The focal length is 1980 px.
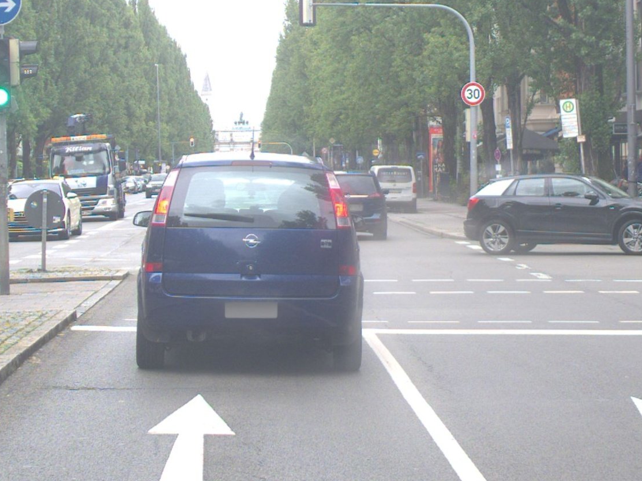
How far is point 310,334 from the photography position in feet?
45.2

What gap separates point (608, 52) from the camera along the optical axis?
57804 mm

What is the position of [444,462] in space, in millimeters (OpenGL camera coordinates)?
(642, -1147, -10337)

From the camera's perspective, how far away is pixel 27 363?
14130 millimetres

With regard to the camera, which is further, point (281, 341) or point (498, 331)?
point (498, 331)

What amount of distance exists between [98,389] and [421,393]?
2.19 m

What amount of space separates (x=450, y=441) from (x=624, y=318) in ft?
31.1

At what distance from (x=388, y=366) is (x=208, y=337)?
182 centimetres

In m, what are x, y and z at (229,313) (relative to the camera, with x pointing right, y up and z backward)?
(-0.63, -0.50, -13.57)

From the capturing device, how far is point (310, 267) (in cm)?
1380

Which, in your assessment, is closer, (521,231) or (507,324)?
(507,324)

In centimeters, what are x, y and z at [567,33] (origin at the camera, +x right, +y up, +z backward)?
(726, 605, -5828)

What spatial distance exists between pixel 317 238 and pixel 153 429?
9.15 ft

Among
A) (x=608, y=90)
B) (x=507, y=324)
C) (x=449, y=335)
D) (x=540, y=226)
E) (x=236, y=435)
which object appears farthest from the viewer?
(x=608, y=90)

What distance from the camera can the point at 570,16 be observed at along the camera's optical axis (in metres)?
59.9

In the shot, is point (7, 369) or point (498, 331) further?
point (498, 331)

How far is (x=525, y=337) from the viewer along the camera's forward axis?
18061mm

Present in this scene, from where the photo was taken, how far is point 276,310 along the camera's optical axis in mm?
13790

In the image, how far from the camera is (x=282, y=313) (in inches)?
541

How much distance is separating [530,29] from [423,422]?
52070 mm

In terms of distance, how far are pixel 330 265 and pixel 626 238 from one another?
22.8 metres

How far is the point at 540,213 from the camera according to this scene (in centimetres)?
3651

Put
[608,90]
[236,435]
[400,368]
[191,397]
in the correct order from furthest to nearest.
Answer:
[608,90] → [400,368] → [191,397] → [236,435]
